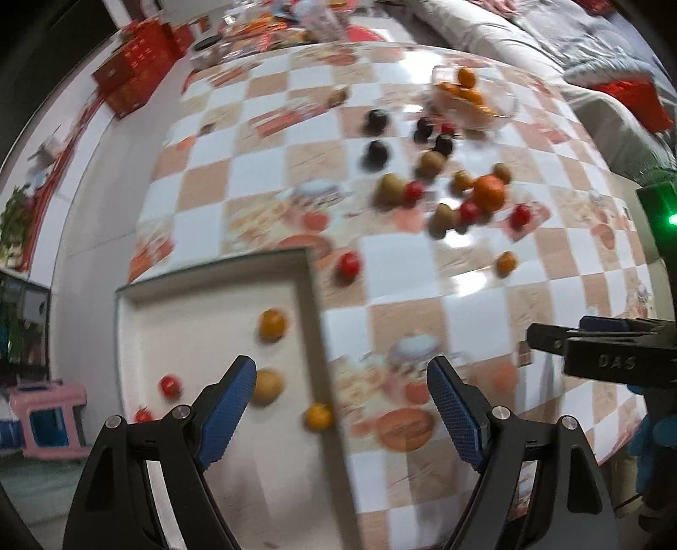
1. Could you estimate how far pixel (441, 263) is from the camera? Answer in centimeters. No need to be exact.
22 cm
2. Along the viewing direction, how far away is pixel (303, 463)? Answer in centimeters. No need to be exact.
18 cm
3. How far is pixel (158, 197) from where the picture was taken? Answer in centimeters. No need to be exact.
25 cm
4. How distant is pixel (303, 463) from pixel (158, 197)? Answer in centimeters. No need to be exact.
33 cm
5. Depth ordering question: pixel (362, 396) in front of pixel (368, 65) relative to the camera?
Yes
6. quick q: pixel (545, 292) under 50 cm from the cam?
Yes
